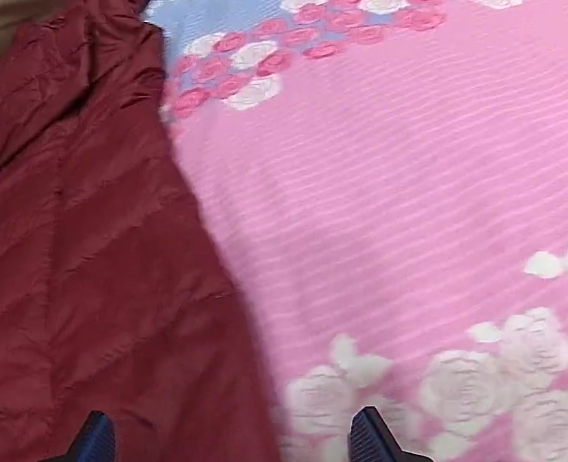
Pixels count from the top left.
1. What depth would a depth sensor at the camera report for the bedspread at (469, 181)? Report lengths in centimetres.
I'd estimate 16.4 centimetres.
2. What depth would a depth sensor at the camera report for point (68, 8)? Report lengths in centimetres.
I'd estimate 45.4 centimetres.
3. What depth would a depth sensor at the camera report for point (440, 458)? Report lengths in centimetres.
I'd estimate 10.2 centimetres.
